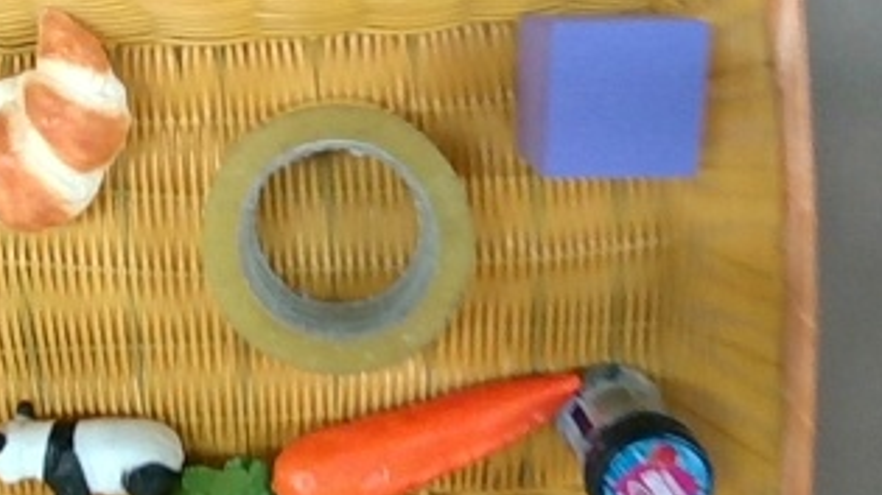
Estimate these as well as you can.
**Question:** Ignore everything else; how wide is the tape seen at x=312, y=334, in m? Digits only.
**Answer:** 0.108

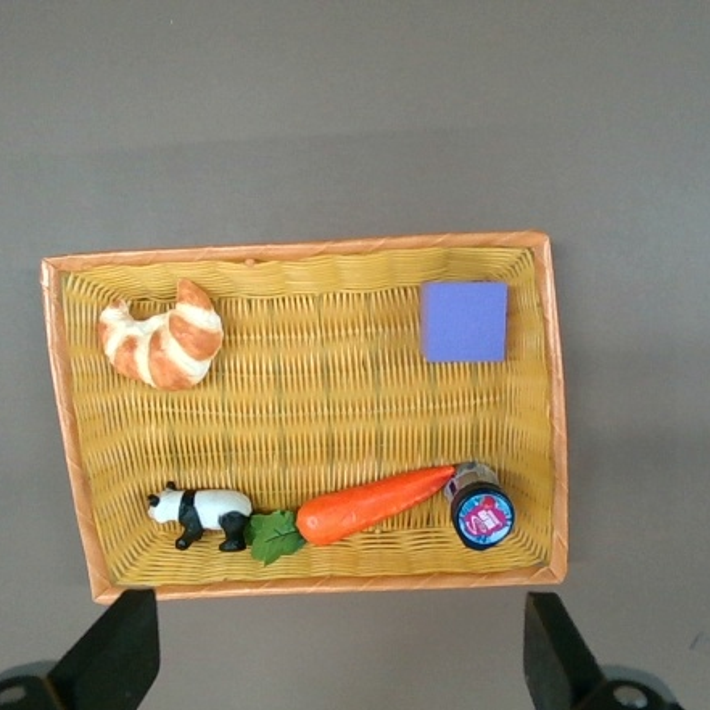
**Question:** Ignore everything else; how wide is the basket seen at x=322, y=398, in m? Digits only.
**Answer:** 0.277

